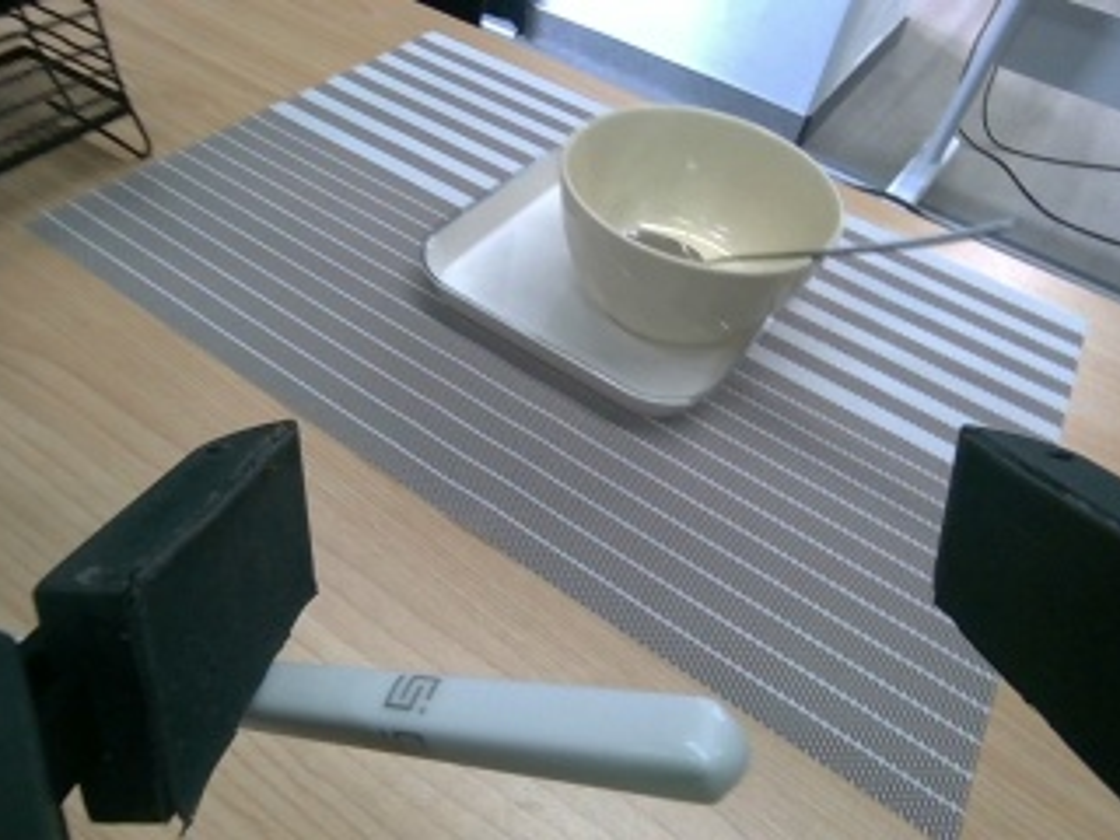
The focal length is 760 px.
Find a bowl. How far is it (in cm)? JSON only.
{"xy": [677, 169], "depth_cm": 36.7}
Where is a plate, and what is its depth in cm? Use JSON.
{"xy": [498, 260], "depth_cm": 37.2}
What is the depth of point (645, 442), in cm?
31.3
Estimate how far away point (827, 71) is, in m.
1.63
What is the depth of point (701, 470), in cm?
30.8
